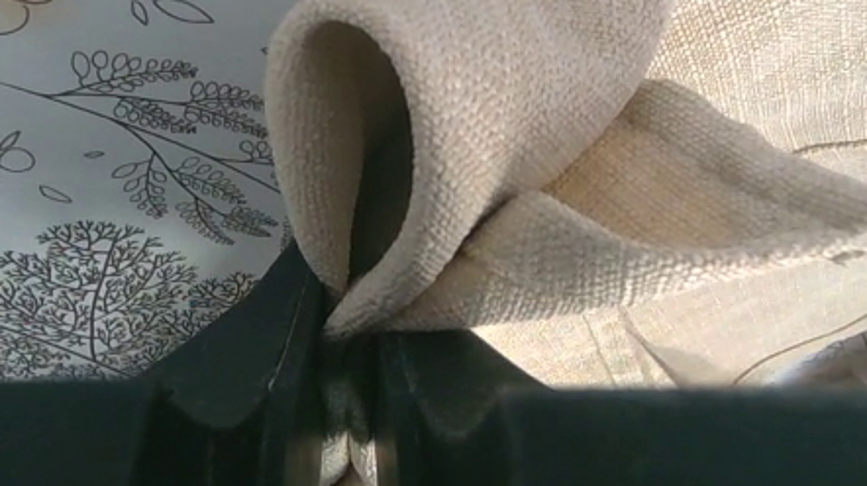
hand lateral shift for the beige napkin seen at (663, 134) ... right 5.6 centimeters
the beige napkin forward offset from the fingertips along the tool axis ... 0.8 centimeters
